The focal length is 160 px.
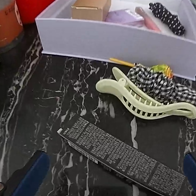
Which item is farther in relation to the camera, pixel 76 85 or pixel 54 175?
pixel 76 85

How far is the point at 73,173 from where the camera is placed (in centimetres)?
13.6

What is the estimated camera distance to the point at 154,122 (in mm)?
162

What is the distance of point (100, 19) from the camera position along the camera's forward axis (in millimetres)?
209

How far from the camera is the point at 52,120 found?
0.546 ft

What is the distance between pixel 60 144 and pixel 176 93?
0.127m

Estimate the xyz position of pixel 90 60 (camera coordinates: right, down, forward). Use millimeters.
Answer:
(-11, -50, 215)

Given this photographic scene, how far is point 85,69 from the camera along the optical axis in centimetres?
20.7

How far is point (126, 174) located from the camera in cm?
11.7

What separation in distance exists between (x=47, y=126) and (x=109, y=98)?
74 millimetres

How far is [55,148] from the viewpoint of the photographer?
14.9 cm

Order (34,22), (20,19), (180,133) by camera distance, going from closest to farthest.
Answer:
1. (180,133)
2. (20,19)
3. (34,22)

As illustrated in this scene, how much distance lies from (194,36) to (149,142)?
176 millimetres

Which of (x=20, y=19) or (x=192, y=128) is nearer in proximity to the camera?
(x=192, y=128)

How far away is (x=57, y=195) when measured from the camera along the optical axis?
0.123 metres

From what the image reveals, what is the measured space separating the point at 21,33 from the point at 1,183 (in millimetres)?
253

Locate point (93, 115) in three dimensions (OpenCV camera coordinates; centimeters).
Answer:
(-0.5, 1.9, 16.9)
